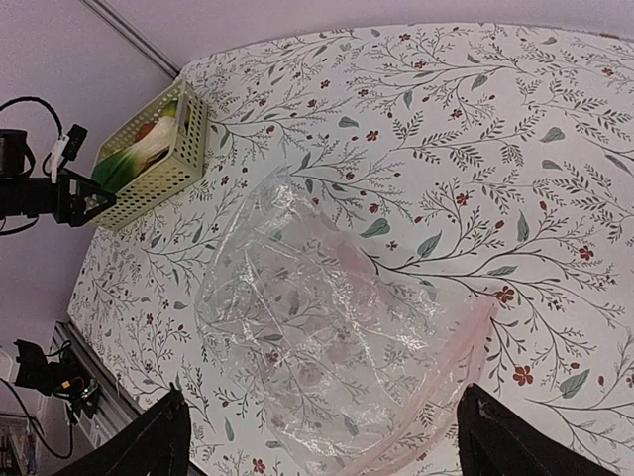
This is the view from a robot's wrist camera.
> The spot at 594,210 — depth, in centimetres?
25.1
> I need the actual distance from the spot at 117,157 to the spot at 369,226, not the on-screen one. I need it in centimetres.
49.2
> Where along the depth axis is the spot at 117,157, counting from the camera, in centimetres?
54.8
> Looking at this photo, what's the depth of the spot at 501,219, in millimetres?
296
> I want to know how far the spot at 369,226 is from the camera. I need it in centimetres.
36.1
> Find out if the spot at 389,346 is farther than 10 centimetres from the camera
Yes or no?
Yes
